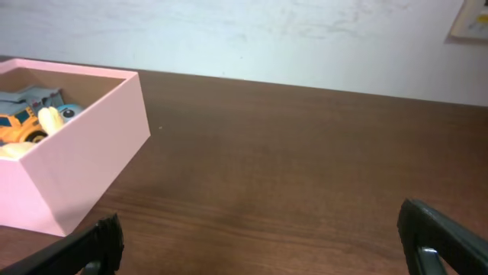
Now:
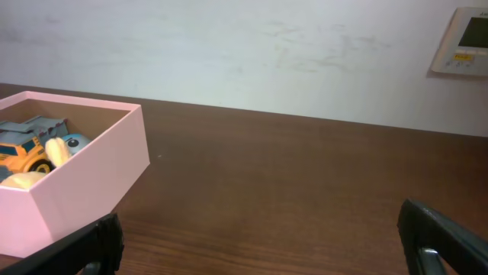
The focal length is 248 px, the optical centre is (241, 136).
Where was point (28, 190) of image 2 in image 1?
[18, 160]
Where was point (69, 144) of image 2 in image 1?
[64, 115]
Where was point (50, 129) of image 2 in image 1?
[44, 99]
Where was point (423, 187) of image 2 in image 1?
[435, 159]
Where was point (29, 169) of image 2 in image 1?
[24, 141]
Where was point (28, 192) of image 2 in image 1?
[18, 162]
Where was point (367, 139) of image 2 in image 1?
[376, 110]
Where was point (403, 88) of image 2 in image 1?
[418, 55]
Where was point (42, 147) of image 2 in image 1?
[36, 118]
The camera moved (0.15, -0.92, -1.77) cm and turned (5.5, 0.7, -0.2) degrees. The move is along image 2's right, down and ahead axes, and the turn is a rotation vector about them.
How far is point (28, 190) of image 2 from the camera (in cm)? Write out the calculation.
Match in image 1: (18, 160)
Lens distortion: small
Without the rotation = (18, 160) rotated by (-5.5, -0.7, 0.2) degrees = (9, 184)
Parallax in x = 9 - 28 = -19 px
Pixels from centre = 9 - 241 = -232 px
Depth = (focal length * move right - pixels from centre * move ahead) / parallax = (248 * 0.15 - (-232) * (-1.77)) / (-19) = (37.2 - 410.64) / (-19) = -373.44 / (-19) = 19.7 cm
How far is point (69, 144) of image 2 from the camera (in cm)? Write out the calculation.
Match in image 1: (64, 115)
Lens distortion: small
Without the rotation = (64, 115) rotated by (-5.5, -0.7, 0.2) degrees = (60, 138)
Parallax in x = 60 - 69 = -9 px, too small to triangulate
Estimated depth ~ 33.7 cm
